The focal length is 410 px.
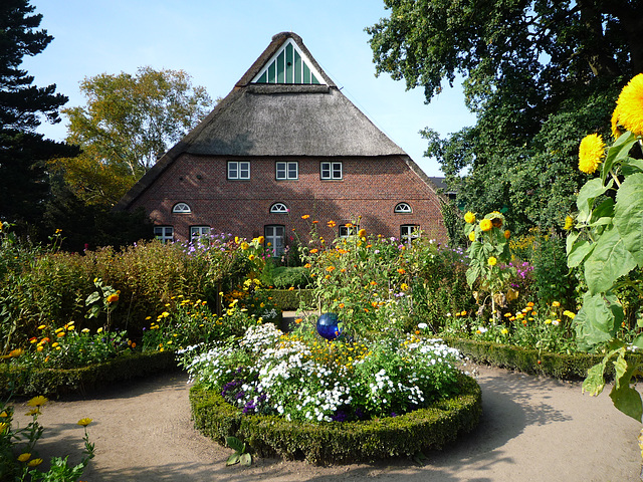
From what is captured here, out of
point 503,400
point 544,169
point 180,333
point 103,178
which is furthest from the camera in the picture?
point 103,178

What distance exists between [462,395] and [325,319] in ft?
5.39

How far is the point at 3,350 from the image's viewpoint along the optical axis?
4875 mm

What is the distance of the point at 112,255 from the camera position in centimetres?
639

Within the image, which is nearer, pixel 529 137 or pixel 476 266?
pixel 476 266

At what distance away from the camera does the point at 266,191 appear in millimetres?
18000

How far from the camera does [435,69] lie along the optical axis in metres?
10.9

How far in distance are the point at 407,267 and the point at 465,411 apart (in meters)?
3.69

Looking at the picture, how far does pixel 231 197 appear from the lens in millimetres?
17875

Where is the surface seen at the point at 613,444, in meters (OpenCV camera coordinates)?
(2.40, 1.68, 3.38)

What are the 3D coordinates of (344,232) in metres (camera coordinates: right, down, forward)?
(1.02, -0.38, 18.44)

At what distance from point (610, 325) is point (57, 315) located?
229 inches

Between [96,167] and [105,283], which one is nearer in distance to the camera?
[105,283]

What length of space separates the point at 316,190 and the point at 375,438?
15.5 metres

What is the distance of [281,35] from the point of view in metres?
19.7

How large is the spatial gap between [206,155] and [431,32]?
10.8 metres

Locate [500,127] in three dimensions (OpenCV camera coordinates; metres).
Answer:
(4.84, -3.08, 11.07)

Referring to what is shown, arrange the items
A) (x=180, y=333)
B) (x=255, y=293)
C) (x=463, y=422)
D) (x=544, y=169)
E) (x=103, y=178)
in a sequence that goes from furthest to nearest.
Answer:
(x=103, y=178)
(x=544, y=169)
(x=255, y=293)
(x=180, y=333)
(x=463, y=422)

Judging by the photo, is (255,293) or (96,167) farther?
(96,167)

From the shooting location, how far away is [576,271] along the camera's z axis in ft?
17.3

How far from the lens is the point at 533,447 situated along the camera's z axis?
3352 millimetres

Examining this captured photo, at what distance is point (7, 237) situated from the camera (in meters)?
5.77

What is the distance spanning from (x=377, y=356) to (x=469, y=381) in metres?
1.19
